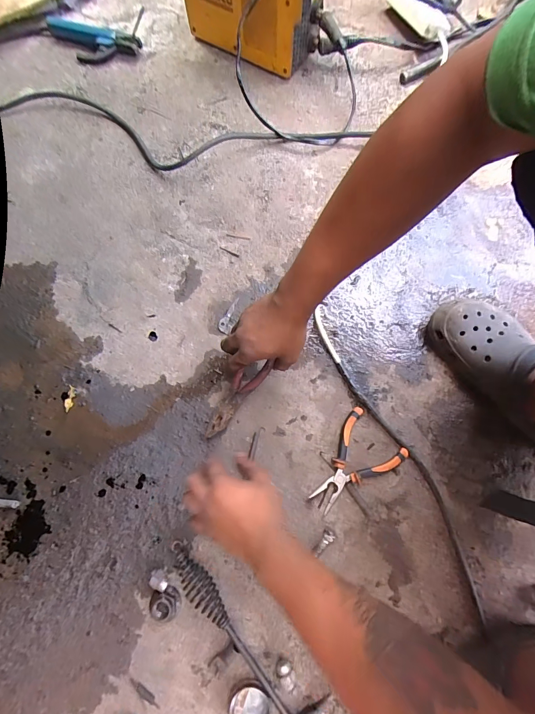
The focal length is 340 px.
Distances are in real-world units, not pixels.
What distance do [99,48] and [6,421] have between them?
73.5 centimetres

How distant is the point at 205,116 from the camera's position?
2.208 feet

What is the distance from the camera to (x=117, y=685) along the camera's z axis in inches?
16.98

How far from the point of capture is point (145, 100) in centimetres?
68.2

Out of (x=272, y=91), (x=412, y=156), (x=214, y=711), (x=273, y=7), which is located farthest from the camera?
(x=272, y=91)

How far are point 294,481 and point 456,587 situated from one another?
24.9 cm

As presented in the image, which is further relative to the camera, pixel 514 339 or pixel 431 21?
pixel 431 21

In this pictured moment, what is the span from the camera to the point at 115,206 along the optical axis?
0.617m

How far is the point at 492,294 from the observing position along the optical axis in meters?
0.560

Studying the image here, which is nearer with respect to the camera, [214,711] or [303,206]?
[214,711]

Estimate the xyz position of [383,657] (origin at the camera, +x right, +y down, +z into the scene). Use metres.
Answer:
(0.078, 0.202, 0.232)

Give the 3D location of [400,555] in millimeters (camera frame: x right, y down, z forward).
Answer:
(181, 269, 469)

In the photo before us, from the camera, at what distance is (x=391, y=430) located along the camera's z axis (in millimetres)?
510

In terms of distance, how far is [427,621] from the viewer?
17.56 inches

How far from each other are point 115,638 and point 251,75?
0.973 m

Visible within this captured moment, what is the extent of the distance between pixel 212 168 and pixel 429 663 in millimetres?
715

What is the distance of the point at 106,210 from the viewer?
0.614 metres

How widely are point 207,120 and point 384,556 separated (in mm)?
806

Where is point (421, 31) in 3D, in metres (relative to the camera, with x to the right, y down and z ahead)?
(0.288, -0.607, 0.643)

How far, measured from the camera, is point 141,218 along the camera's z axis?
2.010 feet

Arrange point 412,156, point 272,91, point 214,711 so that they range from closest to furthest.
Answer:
1. point 412,156
2. point 214,711
3. point 272,91

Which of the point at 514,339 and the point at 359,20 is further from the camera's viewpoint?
the point at 359,20

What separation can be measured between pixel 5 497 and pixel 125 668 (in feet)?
0.923
